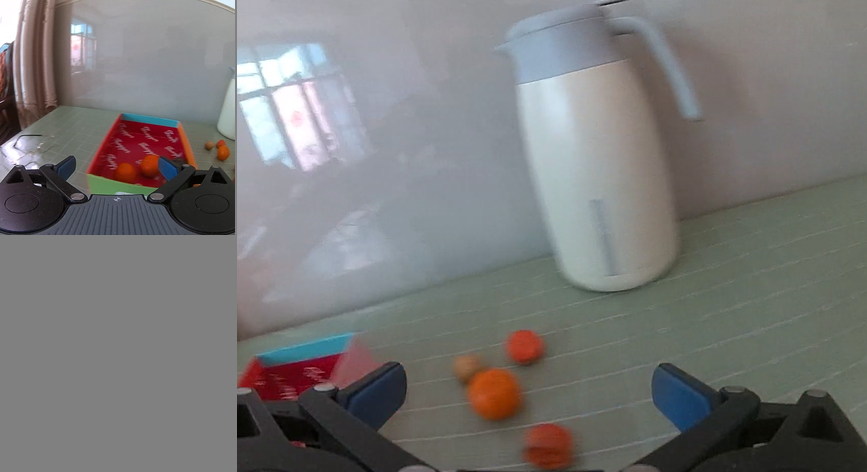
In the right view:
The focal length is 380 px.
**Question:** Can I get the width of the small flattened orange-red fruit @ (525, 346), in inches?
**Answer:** About 1.3 in.

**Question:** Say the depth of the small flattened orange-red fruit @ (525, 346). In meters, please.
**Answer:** About 0.316 m.

